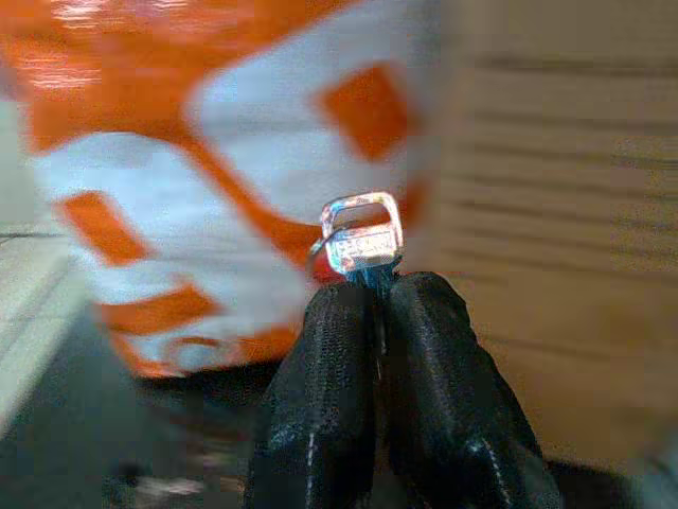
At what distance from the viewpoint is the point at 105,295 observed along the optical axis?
1.073 feet

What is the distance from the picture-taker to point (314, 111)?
0.766 ft

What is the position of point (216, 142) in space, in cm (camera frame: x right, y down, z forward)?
(-7.0, -6.1, 24.5)

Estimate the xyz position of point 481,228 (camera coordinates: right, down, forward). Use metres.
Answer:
(0.068, -0.010, 0.205)

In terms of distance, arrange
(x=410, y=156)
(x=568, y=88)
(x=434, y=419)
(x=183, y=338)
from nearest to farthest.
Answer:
1. (x=434, y=419)
2. (x=568, y=88)
3. (x=410, y=156)
4. (x=183, y=338)

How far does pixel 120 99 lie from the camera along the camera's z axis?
0.240m

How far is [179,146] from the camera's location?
24.9cm

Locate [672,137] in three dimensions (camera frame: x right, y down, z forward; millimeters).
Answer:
(123, -41, 158)

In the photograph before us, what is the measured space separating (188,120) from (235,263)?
0.097 m

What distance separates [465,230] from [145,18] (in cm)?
19.2

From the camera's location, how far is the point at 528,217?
0.634ft

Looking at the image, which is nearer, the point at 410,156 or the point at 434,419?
the point at 434,419

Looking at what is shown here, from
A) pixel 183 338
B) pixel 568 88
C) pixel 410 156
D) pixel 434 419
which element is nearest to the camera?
pixel 434 419

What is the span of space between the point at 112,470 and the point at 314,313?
33.6 cm

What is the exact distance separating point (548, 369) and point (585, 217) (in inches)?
4.28

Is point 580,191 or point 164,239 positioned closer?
point 580,191

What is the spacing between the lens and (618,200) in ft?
0.582

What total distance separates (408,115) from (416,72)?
0.074 ft

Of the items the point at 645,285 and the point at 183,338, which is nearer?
the point at 645,285

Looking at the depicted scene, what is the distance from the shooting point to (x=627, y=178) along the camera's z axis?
0.171 m

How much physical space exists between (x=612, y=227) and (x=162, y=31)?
0.234 metres

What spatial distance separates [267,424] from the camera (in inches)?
2.37

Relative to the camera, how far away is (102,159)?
26.4 cm
